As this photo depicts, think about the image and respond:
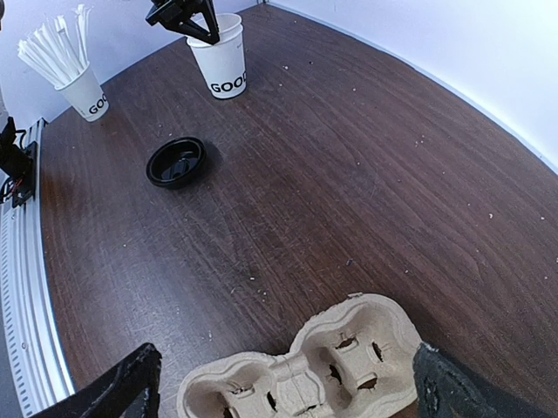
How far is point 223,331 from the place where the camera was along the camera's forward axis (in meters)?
0.28

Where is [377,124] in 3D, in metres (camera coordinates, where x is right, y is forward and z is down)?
(0.134, 0.395, -0.116)

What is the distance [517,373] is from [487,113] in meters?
0.40

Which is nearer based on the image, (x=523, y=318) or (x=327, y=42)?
(x=523, y=318)

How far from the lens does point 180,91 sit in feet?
1.68

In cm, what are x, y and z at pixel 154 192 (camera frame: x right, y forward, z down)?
(-18.0, 38.8, -2.1)

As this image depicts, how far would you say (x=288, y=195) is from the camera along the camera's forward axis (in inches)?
13.95

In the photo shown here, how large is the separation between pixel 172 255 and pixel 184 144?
0.543 feet

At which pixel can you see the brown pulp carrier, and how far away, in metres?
(305, 370), 0.215 metres

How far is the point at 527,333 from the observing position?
0.726ft

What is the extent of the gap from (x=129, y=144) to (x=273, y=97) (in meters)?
0.26

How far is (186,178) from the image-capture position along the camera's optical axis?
1.206 ft

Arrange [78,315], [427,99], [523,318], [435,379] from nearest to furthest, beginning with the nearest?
1. [435,379]
2. [523,318]
3. [78,315]
4. [427,99]

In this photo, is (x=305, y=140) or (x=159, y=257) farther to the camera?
(x=305, y=140)

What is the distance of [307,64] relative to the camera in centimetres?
49.6

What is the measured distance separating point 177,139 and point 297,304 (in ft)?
0.94

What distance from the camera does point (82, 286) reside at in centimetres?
32.6

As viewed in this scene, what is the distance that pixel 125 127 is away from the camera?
0.48 m
